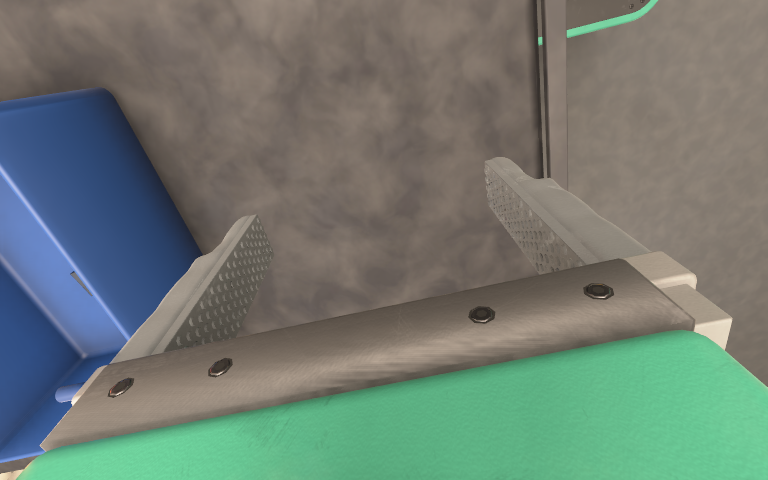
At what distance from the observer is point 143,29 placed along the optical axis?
29.4cm

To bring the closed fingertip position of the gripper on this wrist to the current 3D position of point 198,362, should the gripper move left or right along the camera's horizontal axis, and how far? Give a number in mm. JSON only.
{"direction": "left", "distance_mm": 32}

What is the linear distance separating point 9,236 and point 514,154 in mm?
492

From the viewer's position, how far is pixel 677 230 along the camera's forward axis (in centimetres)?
124.1

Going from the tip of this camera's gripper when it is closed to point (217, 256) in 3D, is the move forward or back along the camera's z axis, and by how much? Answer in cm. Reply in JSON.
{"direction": "back", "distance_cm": 3.9}

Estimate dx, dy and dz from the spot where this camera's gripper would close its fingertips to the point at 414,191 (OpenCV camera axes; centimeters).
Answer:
(3.4, -3.2, 17.7)

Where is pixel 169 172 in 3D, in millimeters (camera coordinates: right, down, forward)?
(-198, -62, 347)

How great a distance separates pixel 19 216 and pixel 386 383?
1.505 ft

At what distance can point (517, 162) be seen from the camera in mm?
351

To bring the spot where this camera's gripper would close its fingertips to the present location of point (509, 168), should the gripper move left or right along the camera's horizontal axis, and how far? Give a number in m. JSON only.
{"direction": "right", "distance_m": 0.057}

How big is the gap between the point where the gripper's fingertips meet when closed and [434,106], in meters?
0.18

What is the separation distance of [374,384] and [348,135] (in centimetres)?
30.0

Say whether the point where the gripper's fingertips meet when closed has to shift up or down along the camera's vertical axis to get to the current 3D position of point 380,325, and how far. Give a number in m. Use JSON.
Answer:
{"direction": "down", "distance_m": 0.031}

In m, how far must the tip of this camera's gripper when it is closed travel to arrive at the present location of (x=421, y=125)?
0.18

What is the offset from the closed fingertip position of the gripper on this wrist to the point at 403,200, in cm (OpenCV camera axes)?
(2.4, -2.4, 18.1)

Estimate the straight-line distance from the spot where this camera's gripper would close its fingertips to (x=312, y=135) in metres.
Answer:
0.18

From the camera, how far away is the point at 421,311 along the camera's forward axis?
73 millimetres

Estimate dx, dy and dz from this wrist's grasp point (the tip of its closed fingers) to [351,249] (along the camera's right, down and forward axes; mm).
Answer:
(-29, 25, 204)

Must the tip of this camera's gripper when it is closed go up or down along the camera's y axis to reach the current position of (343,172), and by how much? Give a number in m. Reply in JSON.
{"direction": "up", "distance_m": 0.048}

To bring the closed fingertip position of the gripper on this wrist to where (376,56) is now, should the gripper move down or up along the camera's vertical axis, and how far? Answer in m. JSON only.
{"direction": "up", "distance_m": 0.135}
